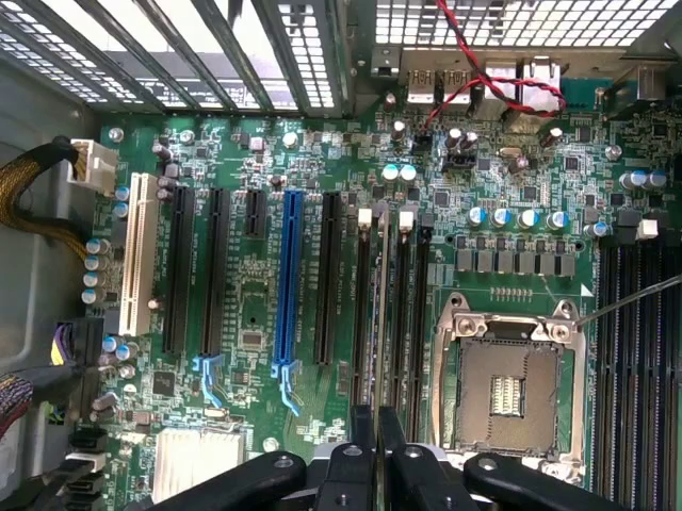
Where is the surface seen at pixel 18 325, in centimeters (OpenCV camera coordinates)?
(-15.5, 3.1, 20.0)

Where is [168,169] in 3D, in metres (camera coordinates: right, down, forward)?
(-0.095, -0.050, 0.232)

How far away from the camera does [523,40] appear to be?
182 millimetres

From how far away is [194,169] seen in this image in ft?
0.767

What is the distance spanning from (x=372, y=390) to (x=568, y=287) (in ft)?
0.376

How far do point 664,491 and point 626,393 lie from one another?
0.168 ft

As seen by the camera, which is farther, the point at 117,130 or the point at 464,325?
the point at 117,130

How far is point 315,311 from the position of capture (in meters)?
0.225

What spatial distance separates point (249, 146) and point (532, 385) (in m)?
0.197

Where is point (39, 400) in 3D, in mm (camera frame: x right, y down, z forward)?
(-119, 56, 165)

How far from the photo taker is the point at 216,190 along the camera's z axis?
0.728ft

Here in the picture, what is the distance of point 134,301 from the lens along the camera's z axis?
0.217 meters

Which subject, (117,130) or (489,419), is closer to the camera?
(489,419)

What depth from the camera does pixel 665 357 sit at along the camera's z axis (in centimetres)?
20.7

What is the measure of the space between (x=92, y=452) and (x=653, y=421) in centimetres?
29.4

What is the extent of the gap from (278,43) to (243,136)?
0.081 m

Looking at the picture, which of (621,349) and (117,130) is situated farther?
(117,130)

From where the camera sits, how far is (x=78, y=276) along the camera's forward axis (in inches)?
9.08

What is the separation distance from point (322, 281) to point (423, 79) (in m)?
0.115

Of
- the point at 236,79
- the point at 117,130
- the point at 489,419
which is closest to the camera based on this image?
the point at 236,79

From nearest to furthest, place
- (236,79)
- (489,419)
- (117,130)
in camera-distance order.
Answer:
(236,79) < (489,419) < (117,130)

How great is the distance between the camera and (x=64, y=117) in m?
0.222

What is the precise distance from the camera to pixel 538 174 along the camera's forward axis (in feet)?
0.723
